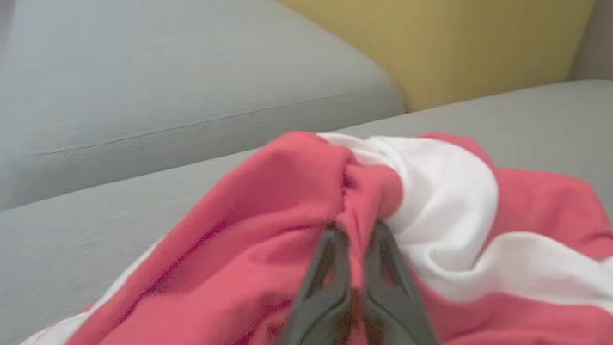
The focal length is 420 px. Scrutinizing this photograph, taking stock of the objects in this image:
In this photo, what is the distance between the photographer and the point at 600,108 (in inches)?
19.06

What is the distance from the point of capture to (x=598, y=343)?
7.6 cm

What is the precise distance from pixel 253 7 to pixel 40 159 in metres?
0.57

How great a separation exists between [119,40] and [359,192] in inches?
27.58

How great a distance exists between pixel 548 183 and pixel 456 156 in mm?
29

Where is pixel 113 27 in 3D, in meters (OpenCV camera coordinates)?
(-0.324, -0.244, 0.756)

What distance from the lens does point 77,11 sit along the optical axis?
0.85m

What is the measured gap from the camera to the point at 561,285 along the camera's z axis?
87mm

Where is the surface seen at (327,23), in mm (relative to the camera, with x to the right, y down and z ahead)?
(46, -318, 919)

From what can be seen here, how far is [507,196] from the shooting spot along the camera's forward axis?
0.11 m

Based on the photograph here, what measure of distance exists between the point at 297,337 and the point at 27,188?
526mm

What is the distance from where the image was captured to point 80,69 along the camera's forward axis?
614 mm

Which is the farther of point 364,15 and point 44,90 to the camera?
point 364,15

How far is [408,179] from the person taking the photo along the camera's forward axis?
0.10 m

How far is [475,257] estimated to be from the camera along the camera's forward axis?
94 mm

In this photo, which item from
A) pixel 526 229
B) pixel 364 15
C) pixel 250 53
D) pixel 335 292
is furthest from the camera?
pixel 364 15

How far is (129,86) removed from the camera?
57.1 cm

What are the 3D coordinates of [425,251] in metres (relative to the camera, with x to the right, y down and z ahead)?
(0.027, 0.018, 0.094)

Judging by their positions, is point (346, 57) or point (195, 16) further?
point (195, 16)

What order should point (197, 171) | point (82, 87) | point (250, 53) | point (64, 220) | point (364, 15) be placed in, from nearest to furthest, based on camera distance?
point (64, 220)
point (197, 171)
point (82, 87)
point (250, 53)
point (364, 15)

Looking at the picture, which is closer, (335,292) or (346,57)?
(335,292)

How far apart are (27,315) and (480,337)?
264mm

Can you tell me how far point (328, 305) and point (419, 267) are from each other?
0.03m
